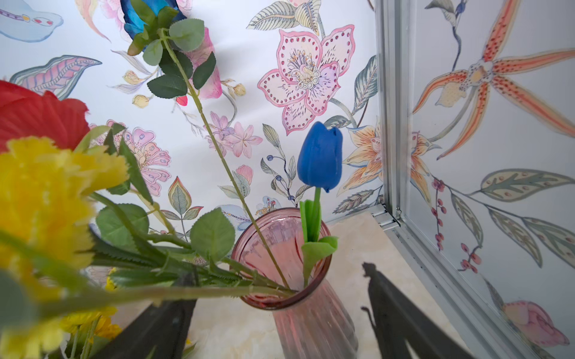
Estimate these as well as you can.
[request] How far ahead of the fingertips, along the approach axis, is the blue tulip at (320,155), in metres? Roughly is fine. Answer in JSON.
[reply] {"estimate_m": 0.06}
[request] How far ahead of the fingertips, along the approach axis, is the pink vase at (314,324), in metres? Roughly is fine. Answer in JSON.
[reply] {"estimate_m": 0.06}
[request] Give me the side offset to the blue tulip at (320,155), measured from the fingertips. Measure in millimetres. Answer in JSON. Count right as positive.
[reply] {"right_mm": 26}
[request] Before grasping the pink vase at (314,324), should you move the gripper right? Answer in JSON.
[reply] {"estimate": true}
